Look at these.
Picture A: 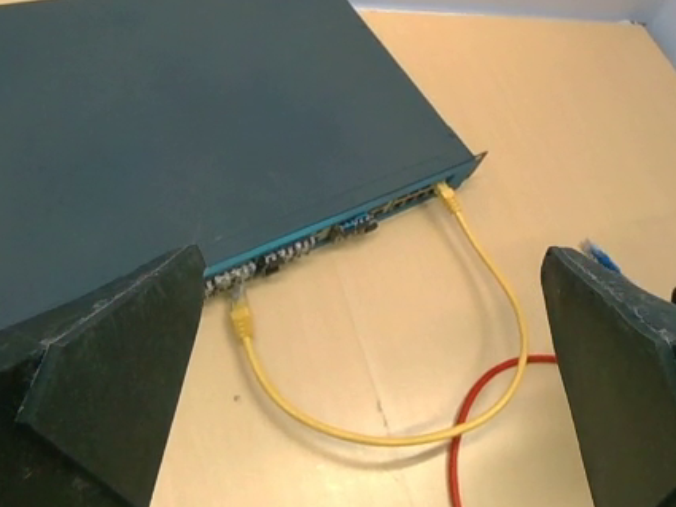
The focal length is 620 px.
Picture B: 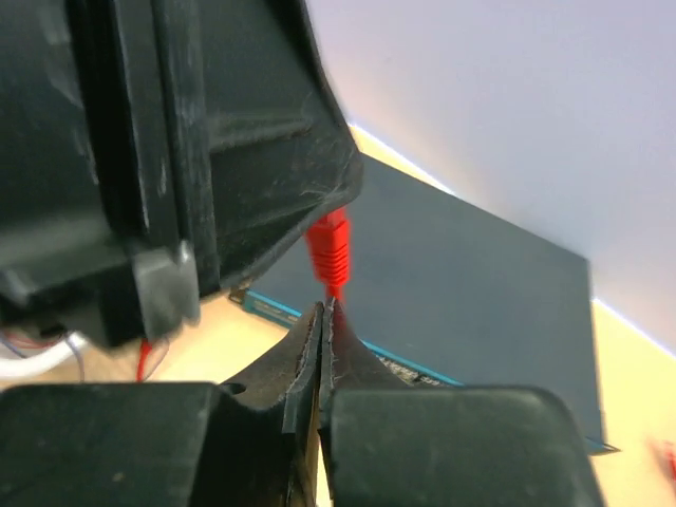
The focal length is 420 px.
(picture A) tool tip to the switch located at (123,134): 0.38 m
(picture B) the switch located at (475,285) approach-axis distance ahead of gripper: 0.23 m
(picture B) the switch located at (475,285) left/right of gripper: right
